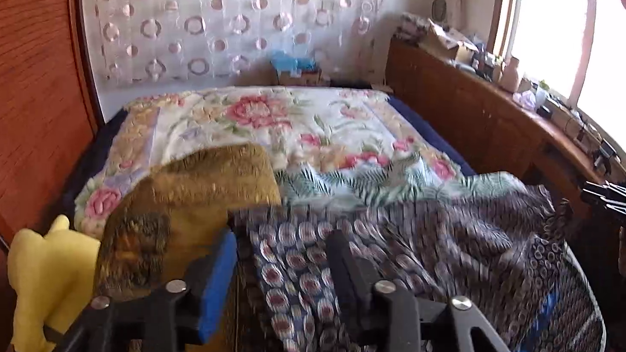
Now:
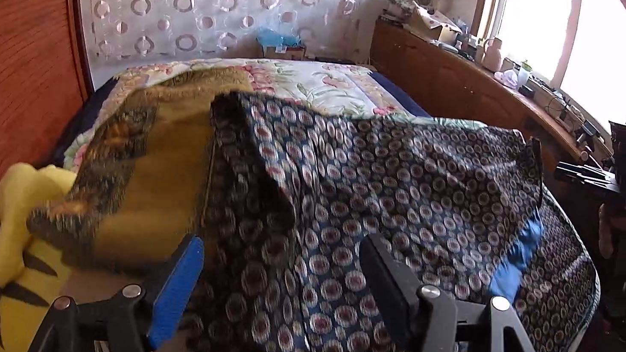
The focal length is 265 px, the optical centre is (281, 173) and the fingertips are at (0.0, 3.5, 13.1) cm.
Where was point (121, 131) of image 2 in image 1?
[132, 244]
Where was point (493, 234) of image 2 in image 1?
[514, 323]
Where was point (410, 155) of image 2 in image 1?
[445, 251]
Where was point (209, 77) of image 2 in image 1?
[224, 160]
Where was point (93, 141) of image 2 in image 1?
[103, 251]
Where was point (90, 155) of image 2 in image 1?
[102, 271]
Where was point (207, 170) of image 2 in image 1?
[233, 316]
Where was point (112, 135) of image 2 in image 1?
[123, 247]
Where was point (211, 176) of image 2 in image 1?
[238, 323]
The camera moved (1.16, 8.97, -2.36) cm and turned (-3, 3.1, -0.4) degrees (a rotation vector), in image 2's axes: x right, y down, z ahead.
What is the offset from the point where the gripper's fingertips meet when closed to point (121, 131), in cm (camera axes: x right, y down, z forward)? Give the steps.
Match in image 1: (132, 244)
Lens distortion: too large to triangulate
Depth by eye ≈ 21.6 cm
Right of the camera ≈ -15.2 cm
Down from the camera ≈ -3.9 cm
From the fingertips = (right, down, depth) - fingertips = (-15.2, -3.9, 21.6) - (0.0, 3.5, 13.1) = (-15.2, -7.4, 8.5) cm
Between the fingers? no
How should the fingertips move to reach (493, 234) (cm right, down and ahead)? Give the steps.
Match in image 1: (514, 323)
Lens distortion: too large to triangulate
Depth by eye ≈ 20.4 cm
Right of the camera ≈ 22.2 cm
Down from the camera ≈ 6.4 cm
From the fingertips = (right, down, depth) - fingertips = (22.2, 6.4, 20.4) - (0.0, 3.5, 13.1) = (22.2, 2.9, 7.3) cm
Between the fingers? no
